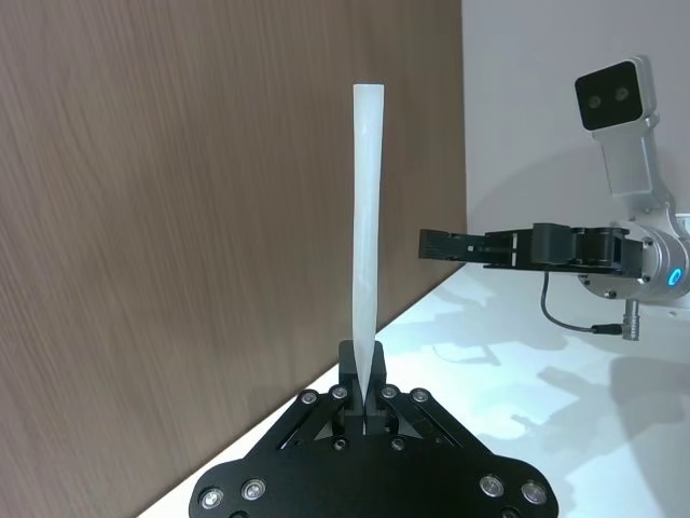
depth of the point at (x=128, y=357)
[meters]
~0.372 metres

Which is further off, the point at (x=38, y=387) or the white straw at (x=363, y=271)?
the point at (x=38, y=387)

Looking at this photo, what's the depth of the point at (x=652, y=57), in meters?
~0.595 metres

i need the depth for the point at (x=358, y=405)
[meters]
~0.156 metres

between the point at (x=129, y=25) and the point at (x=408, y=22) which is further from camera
the point at (x=408, y=22)

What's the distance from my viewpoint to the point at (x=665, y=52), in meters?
~0.585 metres

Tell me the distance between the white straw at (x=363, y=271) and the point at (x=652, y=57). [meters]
~0.679 metres

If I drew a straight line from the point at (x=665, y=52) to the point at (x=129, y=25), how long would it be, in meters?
~0.675 metres

